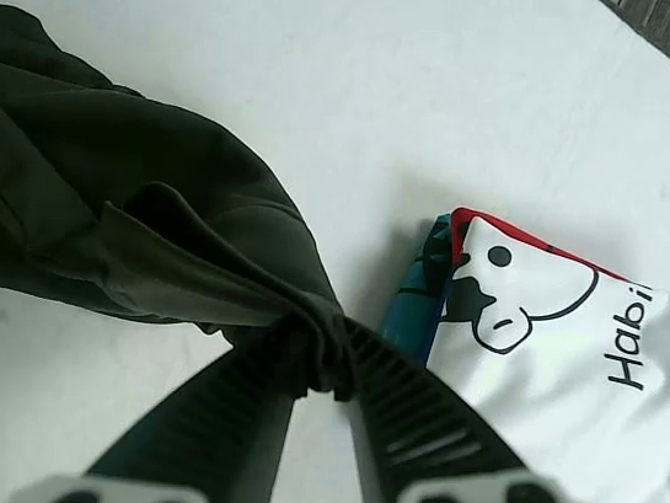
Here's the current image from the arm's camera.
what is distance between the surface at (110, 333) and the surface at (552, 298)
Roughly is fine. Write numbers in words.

Twenty-two centimetres.

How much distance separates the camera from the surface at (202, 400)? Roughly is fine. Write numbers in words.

Ten centimetres.

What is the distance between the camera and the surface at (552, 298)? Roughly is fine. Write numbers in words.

Twenty-six centimetres.

